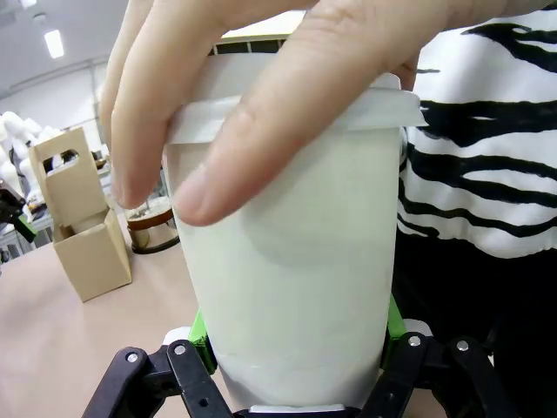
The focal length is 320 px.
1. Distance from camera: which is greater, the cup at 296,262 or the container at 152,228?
The container is more distant.
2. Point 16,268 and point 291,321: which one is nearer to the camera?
It looks like point 291,321 is nearer.
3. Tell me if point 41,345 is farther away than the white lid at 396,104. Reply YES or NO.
YES.
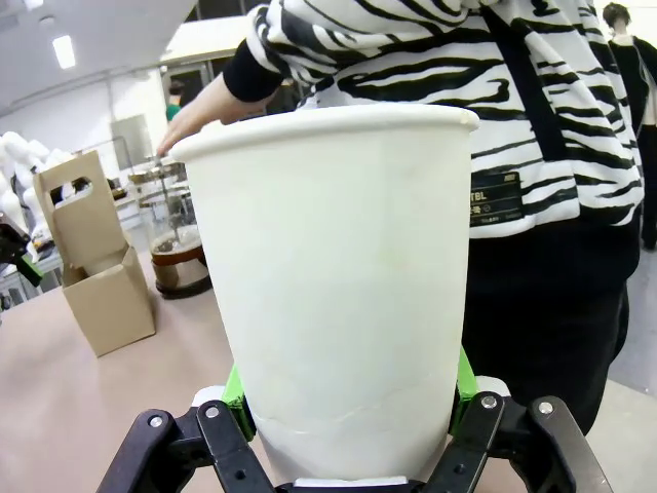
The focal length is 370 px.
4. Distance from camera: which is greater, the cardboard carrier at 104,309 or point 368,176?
The cardboard carrier at 104,309 is more distant.
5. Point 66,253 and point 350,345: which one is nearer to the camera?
It looks like point 350,345 is nearer.
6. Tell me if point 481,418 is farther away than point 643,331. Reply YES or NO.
NO.
